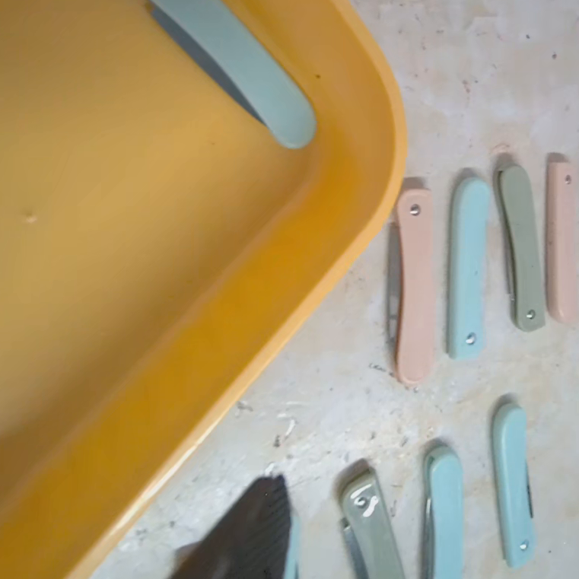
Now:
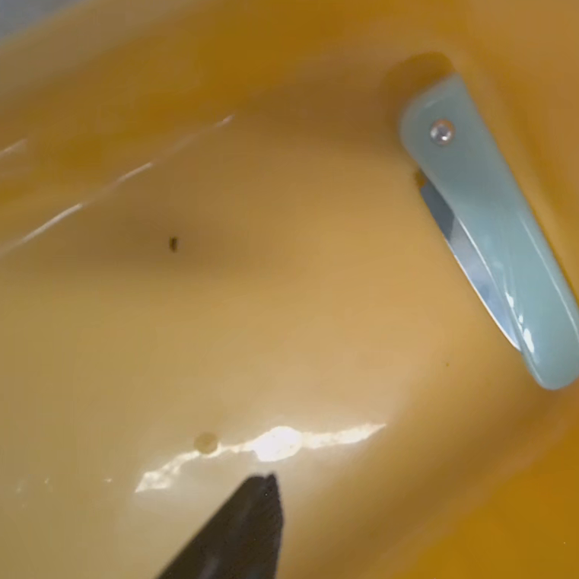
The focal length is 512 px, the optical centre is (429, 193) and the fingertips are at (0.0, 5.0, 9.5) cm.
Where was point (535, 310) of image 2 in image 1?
[263, 88]
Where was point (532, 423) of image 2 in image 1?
[298, 179]
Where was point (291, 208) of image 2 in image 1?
[52, 35]
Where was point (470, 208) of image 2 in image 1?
[191, 21]
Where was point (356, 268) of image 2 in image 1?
[118, 76]
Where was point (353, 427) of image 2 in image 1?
[150, 196]
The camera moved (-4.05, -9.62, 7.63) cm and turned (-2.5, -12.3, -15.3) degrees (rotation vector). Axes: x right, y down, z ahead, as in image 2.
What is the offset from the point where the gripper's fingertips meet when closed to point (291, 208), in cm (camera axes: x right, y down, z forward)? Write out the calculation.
Same point in image 1: (52, 35)
Lens distortion: small
Without the rotation = (52, 35) rotated by (2.5, 12.3, 15.3) degrees = (245, -42)
Shift in y = -42 − 208 = -250 px
Pixels from centre = -42 − 193 = -235 px
Depth = (focal length × move down − pixels from centre × move ahead) / shift = (512 × (-9.62) − (-235) × 7.63) / (-250) = (-4925.44 − (-1793.05)) / (-250) = -3132.39 / (-250) = 12.5 cm
Right of the camera = (x − centre x) × depth / focal length = (291 − 429) × 12.5 / 512 = -3.4 cm
Down from the camera = (y − centre y) × depth / focal length = (208 − 193) × 12.5 / 512 = 0.4 cm
Offset = (right, down, depth) − fingertips = (-3.4, 0.4, 12.5) − (0.0, 5.0, 9.5) = (-3.4, -4.6, 3.0) cm
Between the fingers? no
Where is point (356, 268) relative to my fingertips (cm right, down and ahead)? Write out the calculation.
Same point in image 1: (118, 76)
Lens distortion: small
Without the rotation = (118, 76) rotated by (2.5, 12.3, 15.3) degrees = (289, 6)
Shift in y = 6 − 268 = -262 px
Pixels from centre = 6 − 193 = -187 px
Depth = (focal length × move down − pixels from centre × move ahead) / shift = (512 × (-9.62) − (-187) × 7.63) / (-262) = (-4925.44 − (-1426.81)) / (-262) = -3498.63 / (-262) = 13.4 cm
Right of the camera = (x − centre x) × depth / focal length = (356 − 429) × 13.4 / 512 = -1.9 cm
Down from the camera = (y − centre y) × depth / focal length = (268 − 193) × 13.4 / 512 = 2.0 cm
Offset = (right, down, depth) − fingertips = (-1.9, 2.0, 13.4) − (0.0, 5.0, 9.5) = (-1.9, -3.0, 3.9) cm
Between the fingers? no
